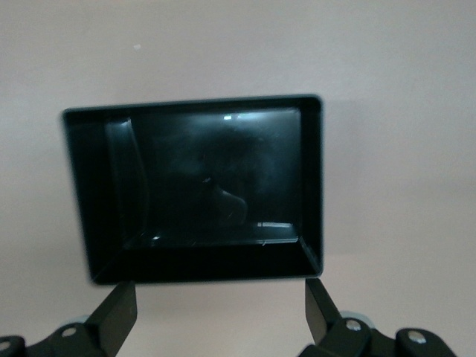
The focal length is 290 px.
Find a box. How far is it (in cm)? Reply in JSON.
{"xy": [197, 191], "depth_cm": 47.1}
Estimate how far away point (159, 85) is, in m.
0.438
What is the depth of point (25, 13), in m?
0.421
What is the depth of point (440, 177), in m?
0.459
